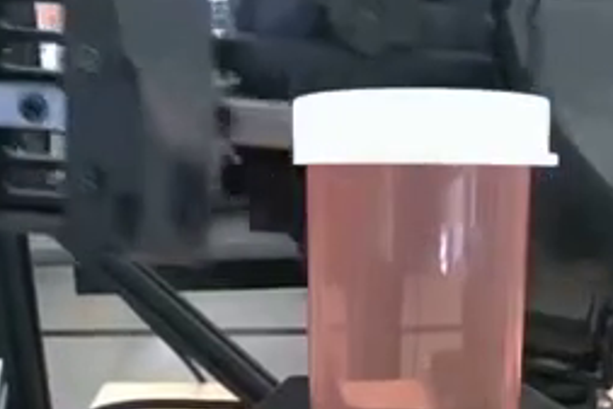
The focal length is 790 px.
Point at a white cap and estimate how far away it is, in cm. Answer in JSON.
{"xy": [359, 127], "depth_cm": 7.9}
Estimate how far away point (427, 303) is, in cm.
8.1
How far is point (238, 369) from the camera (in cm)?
49.7
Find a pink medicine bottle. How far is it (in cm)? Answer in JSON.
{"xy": [417, 158], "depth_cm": 7.8}
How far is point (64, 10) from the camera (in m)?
0.154
